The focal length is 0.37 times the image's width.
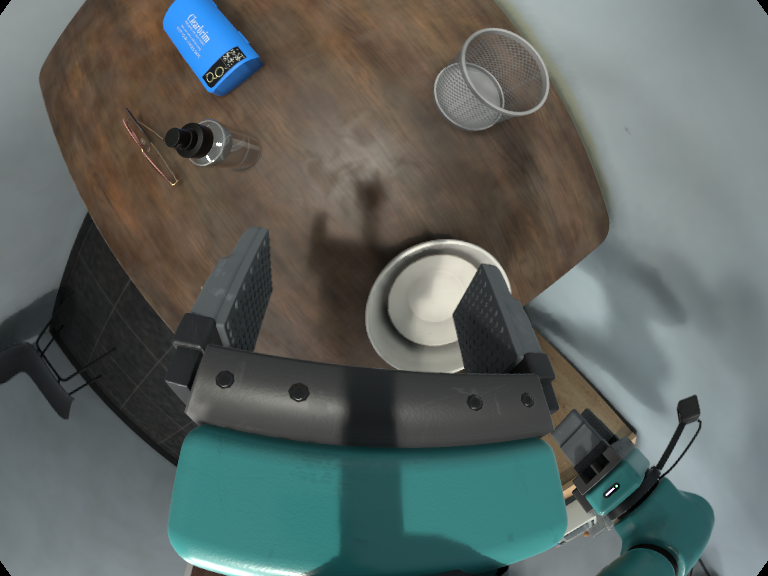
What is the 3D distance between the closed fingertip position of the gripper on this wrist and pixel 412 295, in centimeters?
18.3

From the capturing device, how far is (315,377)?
0.062m

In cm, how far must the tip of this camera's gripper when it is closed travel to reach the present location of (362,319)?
21.5

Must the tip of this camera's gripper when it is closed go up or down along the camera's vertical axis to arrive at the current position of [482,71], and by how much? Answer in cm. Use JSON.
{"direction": "up", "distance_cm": 23.6}

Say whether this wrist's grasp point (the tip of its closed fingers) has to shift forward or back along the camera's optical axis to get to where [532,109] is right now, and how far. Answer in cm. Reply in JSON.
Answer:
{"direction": "forward", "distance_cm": 4.6}

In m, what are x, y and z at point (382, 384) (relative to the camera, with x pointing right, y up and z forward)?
(0.000, -0.023, 0.065)

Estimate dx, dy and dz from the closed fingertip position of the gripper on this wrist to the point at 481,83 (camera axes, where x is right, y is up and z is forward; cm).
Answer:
(11.4, 22.2, 11.5)

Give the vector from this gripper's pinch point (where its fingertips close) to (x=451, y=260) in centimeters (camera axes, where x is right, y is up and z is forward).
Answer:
(7.4, 2.2, 14.9)

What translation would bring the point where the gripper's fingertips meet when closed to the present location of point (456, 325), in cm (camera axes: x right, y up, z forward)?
(4.3, -2.5, 1.3)

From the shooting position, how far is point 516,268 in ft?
1.093

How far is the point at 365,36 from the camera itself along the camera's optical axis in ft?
0.726

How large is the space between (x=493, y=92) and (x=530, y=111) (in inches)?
4.18

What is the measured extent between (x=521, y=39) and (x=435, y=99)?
0.113 meters

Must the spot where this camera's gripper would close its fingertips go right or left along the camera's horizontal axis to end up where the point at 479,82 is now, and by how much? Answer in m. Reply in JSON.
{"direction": "right", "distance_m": 0.112}

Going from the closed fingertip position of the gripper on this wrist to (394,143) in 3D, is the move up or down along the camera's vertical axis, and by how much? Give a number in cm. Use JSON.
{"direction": "up", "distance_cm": 14.6}

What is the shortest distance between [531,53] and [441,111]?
11.4 cm

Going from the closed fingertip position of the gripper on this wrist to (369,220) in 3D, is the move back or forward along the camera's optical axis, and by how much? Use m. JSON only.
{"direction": "forward", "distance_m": 0.168}

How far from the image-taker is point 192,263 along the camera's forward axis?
296 mm

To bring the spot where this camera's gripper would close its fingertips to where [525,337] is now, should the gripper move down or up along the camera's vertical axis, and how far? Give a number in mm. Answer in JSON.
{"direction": "down", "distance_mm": 24}

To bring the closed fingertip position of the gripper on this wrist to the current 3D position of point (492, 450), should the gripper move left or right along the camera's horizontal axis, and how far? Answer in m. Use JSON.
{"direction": "right", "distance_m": 0.032}
